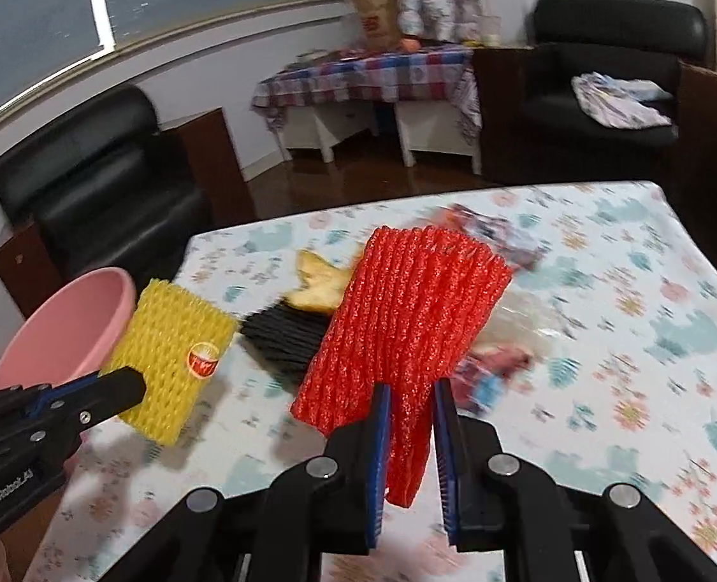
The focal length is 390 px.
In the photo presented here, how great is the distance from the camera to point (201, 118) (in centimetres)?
111.7

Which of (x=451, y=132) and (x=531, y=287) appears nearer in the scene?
(x=531, y=287)

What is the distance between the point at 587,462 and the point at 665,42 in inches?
67.61

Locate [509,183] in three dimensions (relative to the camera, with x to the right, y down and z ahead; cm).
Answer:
(57.1, -42.0, 138.8)

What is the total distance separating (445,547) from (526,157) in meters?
1.381

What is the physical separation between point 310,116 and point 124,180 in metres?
1.027

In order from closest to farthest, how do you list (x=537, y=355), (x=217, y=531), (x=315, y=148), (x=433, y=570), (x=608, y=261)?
(x=217, y=531), (x=433, y=570), (x=537, y=355), (x=608, y=261), (x=315, y=148)

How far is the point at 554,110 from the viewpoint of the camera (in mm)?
1075

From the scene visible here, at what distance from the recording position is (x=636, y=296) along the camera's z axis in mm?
231

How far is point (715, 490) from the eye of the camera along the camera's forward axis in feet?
0.373

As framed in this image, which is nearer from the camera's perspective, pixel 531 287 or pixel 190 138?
pixel 531 287

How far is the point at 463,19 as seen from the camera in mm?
1513

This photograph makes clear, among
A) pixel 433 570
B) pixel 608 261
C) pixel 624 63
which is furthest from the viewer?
pixel 624 63

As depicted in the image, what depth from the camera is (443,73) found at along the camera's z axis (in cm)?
130.5

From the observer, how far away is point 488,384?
185 mm

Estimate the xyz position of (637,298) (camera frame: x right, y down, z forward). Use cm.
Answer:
(19.7, 0.5, 22.8)

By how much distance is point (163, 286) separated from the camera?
0.656 feet

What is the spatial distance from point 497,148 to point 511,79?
28.4 centimetres

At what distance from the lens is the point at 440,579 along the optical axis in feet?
0.447

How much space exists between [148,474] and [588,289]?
0.334m

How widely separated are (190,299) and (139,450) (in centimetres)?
13.0

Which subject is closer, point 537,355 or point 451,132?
point 537,355

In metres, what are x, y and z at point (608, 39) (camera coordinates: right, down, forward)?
(0.979, -1.057, 1.119)
